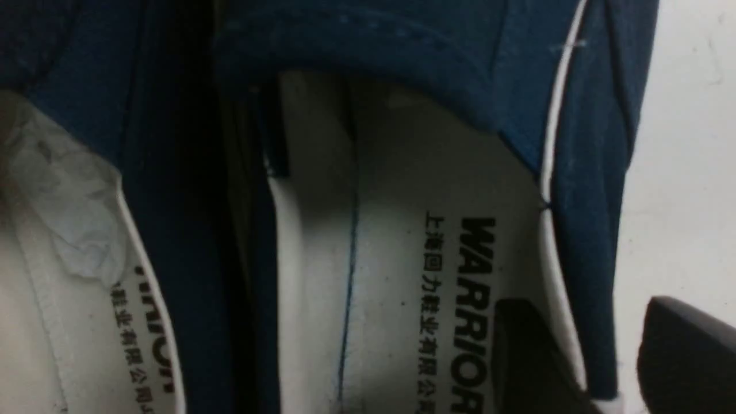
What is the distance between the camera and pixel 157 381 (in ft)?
0.56

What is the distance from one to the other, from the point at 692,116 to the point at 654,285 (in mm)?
48

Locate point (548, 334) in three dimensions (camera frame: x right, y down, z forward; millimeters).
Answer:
(34, 23, 99)

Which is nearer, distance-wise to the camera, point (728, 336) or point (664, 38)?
point (728, 336)

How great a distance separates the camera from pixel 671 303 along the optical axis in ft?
0.38

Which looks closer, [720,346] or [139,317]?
[720,346]

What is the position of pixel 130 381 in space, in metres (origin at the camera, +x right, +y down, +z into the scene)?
(-0.078, 0.056, 0.173)

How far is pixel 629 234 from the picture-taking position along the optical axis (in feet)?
0.48

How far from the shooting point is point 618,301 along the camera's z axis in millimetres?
150

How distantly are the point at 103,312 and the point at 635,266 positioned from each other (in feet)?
0.54

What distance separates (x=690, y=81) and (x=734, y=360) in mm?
81

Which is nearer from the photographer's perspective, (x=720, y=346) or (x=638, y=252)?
(x=720, y=346)

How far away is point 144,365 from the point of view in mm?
172

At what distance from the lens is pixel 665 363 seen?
11.0 centimetres

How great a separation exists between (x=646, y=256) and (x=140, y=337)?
0.514 feet

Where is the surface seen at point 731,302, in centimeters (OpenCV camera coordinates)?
(10.2, 2.6, 14.7)

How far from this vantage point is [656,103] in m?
0.14

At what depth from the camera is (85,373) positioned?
0.17 m

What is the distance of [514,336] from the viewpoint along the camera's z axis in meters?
0.10

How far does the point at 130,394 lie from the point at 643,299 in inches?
6.44
